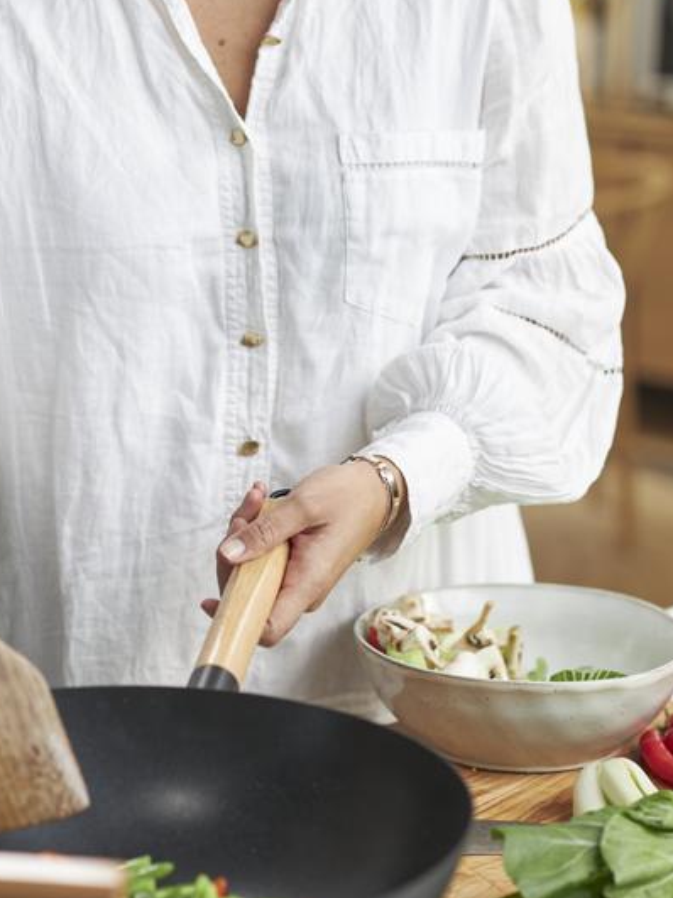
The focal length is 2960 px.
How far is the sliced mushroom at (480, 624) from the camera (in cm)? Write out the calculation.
Edge pixels: (484, 604), (482, 648)
Real size ≈ 2.6 cm
Apparent size = √((484 − 482)² + (648 − 604)²) = 44 px
Distance = focal length × real size ÷ apparent size = 2960 × 2.6 ÷ 44 = 174.9 cm
